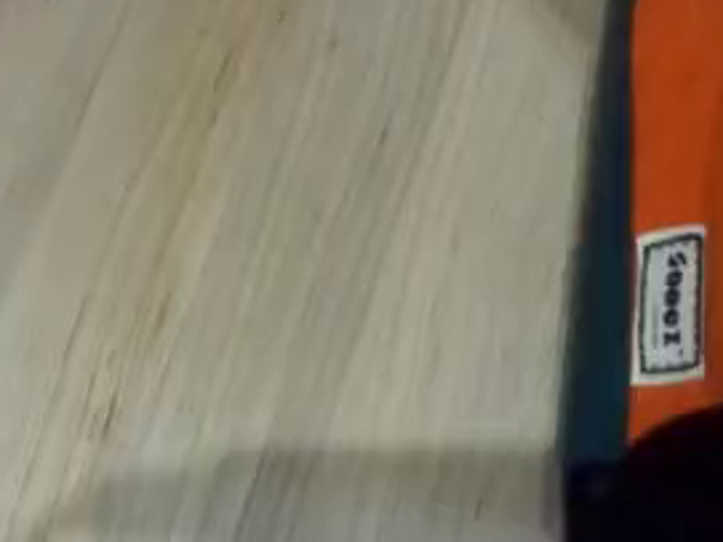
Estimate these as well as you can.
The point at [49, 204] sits 11 inches from the camera.
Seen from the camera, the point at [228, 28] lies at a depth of 12 inches.
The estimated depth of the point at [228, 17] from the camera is 12 inches.
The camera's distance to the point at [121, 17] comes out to 12 inches.
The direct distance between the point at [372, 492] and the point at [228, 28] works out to 5 inches.
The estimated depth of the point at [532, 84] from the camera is 11 inches.
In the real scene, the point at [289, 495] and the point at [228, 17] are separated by 5 inches, point to point.
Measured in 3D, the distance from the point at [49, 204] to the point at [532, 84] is 5 inches.
